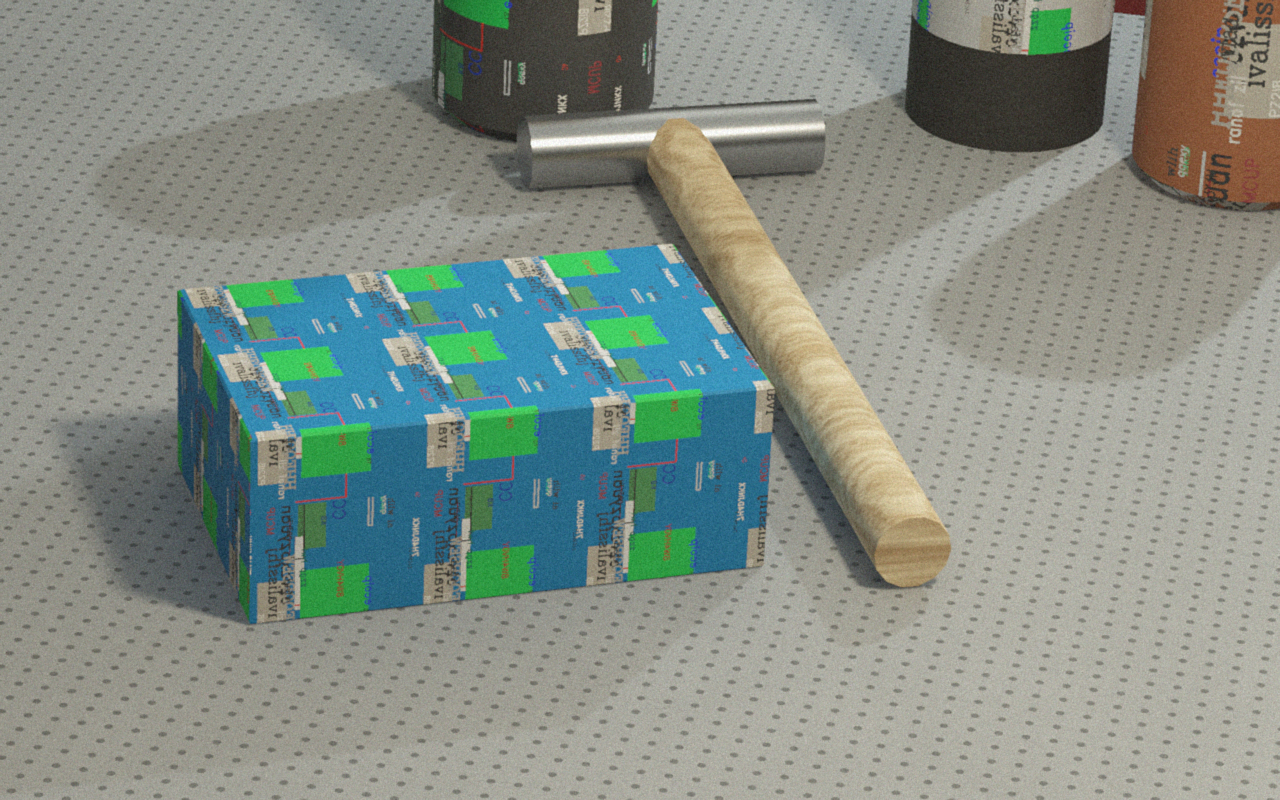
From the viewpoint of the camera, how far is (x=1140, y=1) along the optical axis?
379.6 cm

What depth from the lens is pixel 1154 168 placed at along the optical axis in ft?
5.71

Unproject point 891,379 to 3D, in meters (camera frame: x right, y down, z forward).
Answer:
(0.085, -0.007, 1.600)

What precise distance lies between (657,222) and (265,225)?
0.14 meters

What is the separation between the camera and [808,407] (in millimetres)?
1535

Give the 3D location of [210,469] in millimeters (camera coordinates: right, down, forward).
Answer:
(-134, 22, 1470)

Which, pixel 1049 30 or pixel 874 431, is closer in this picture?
pixel 874 431

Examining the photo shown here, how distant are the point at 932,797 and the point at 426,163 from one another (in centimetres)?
45.8

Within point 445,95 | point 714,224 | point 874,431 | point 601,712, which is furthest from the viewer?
point 445,95

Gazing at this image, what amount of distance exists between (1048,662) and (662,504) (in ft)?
0.42

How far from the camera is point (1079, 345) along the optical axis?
5.343 ft

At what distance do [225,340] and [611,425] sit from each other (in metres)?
0.12

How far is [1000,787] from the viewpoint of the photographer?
1370 mm

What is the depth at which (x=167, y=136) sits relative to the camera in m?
1.75

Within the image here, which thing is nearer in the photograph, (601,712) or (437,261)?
(601,712)

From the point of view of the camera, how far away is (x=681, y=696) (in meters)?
1.41

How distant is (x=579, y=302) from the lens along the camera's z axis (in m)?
1.50

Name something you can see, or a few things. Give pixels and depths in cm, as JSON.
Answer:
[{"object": "hammer", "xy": [756, 288], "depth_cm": 160.3}]
